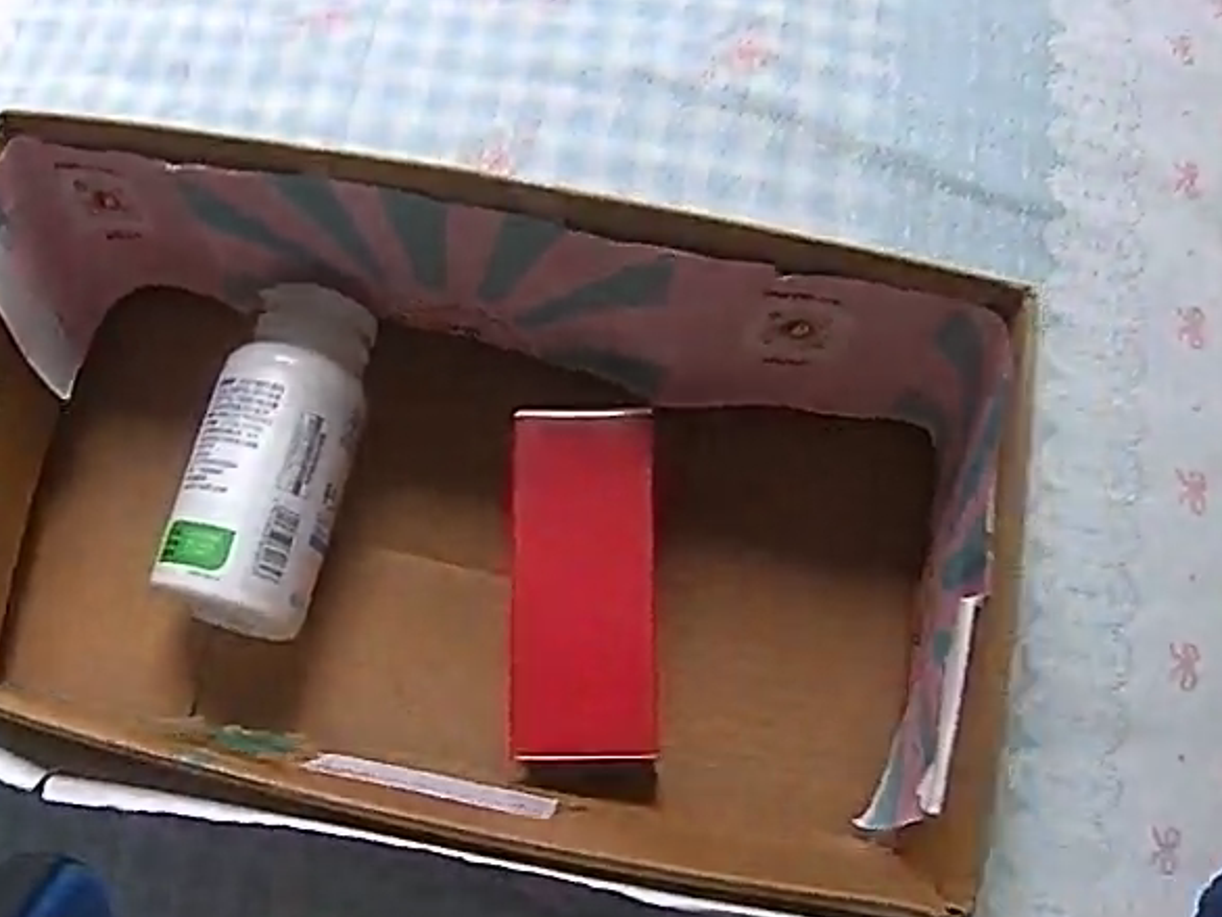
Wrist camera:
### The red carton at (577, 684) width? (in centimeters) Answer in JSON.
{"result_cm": 4}

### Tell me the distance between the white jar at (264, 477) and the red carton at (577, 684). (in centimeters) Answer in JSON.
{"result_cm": 11}

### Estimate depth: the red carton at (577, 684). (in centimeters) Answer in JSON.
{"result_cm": 35}

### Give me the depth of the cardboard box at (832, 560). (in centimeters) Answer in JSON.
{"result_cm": 40}

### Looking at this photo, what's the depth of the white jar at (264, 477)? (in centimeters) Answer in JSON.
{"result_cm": 37}

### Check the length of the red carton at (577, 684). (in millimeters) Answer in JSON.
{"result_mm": 103}

